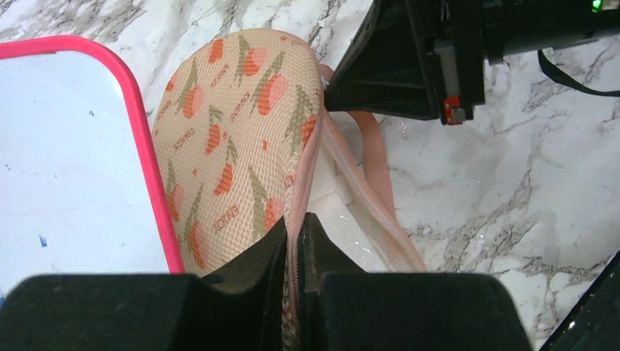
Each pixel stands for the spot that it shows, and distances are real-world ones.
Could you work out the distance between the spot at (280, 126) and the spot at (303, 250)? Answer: 0.091 m
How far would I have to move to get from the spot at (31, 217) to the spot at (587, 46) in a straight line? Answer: 0.412 m
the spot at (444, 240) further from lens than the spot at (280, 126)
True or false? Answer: true
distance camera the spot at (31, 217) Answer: 0.148 m
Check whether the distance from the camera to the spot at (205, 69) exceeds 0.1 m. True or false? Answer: true
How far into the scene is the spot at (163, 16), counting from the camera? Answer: 0.334 m
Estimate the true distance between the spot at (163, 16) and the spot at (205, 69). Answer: 0.146 m
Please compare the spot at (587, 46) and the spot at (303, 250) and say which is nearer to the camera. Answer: the spot at (303, 250)
